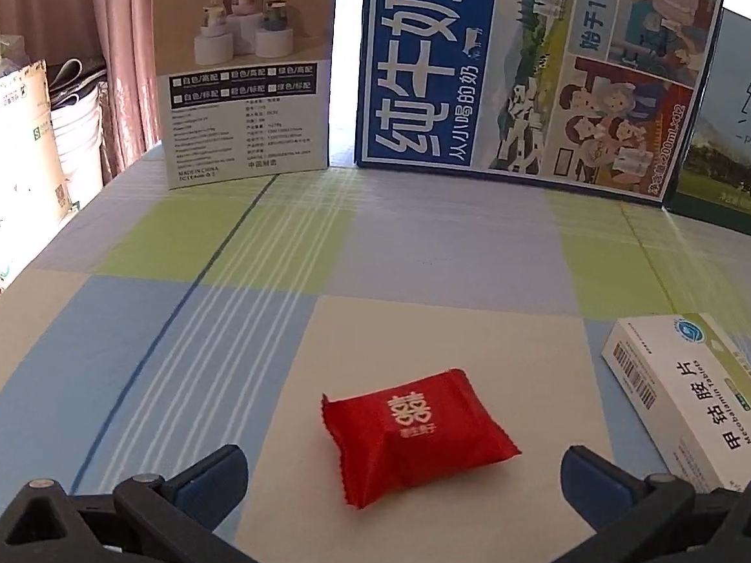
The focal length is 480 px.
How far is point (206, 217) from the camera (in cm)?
30.4
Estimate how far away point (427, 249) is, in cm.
29.5
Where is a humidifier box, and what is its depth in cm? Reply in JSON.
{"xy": [244, 83], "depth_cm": 30.0}
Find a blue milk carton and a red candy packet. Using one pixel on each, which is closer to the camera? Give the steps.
Blue milk carton: pixel (531, 51), depth ~ 30.5 cm
Red candy packet: pixel (421, 439), depth ~ 16.4 cm
Comparison: 16.4 < 30.5
Closer to the camera: red candy packet
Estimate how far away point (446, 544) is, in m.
0.157
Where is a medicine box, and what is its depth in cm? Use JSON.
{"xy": [712, 400], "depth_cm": 17.5}
